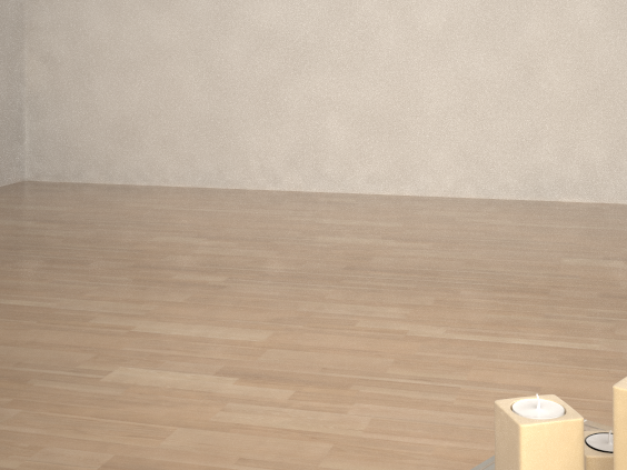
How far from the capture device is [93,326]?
269 centimetres

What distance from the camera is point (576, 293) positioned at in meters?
2.91

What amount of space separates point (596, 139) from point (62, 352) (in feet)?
8.94

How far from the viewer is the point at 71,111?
5140 mm

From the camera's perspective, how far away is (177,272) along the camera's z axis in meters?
3.24

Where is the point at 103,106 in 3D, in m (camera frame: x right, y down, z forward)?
(-1.09, -0.66, 5.08)

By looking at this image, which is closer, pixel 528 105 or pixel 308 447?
pixel 308 447

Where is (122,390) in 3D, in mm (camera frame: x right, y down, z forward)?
(-402, 317, 2223)

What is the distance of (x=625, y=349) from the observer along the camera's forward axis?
2.42 m

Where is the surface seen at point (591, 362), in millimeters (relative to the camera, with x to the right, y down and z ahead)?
(639, 286, 2331)

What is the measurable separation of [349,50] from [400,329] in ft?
7.53

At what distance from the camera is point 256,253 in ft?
11.5

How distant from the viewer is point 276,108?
189 inches

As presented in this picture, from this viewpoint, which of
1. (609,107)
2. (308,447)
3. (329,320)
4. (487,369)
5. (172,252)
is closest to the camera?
(308,447)

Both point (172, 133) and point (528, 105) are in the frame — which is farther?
point (172, 133)

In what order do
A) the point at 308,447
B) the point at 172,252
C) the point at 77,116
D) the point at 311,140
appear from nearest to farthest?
the point at 308,447 < the point at 172,252 < the point at 311,140 < the point at 77,116

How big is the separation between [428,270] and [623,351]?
907 millimetres

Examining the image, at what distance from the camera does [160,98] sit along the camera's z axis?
16.3ft

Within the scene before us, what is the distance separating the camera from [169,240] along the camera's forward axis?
373 cm

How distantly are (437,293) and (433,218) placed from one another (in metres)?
1.19

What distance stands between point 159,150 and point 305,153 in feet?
2.56

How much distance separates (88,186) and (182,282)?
2138mm

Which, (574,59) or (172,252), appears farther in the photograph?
(574,59)
